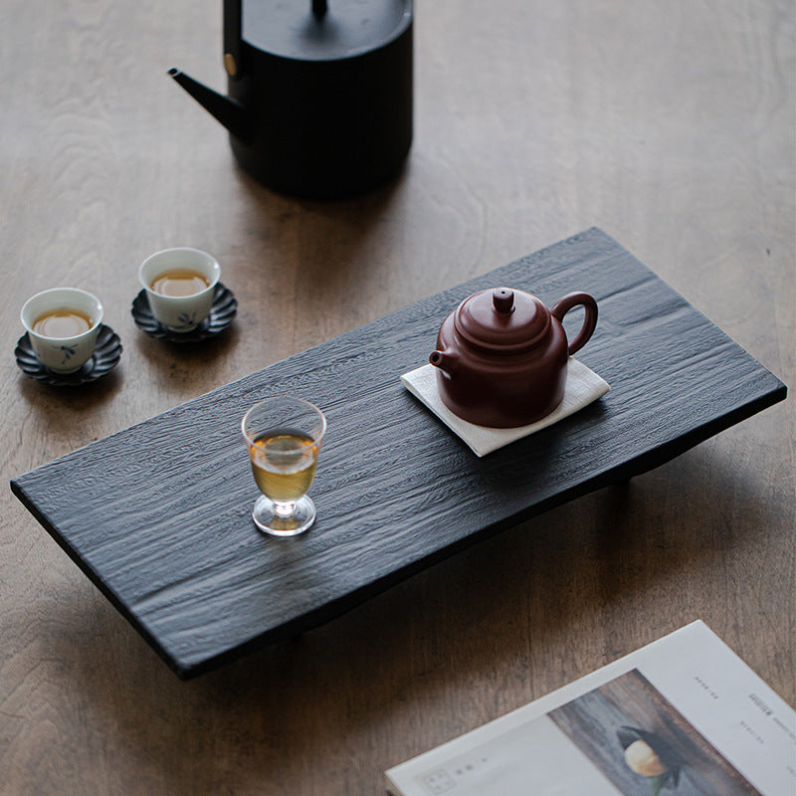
**Question:** Depth of the white cloth mat located at x=500, y=437 from the viewer?
a) 1091 mm
b) 513 mm
**Answer:** a

**Question:** For this image, determine the depth of the glass tea cup located at x=284, y=462.
a) 1017 mm
b) 8466 mm
c) 2061 mm
d) 4177 mm
**Answer:** a

**Question:** Now find how far the black flower-shaped saucer located at x=80, y=376 is from the white cloth mat located at x=500, y=437.
a) 154 mm
b) 713 mm
c) 331 mm
d) 71 mm
**Answer:** c

**Question:** I'd like the distance from the camera to the red clay teapot located at x=506, y=355.
a) 1076 mm
b) 2153 mm
c) 538 mm
d) 4308 mm
**Answer:** a

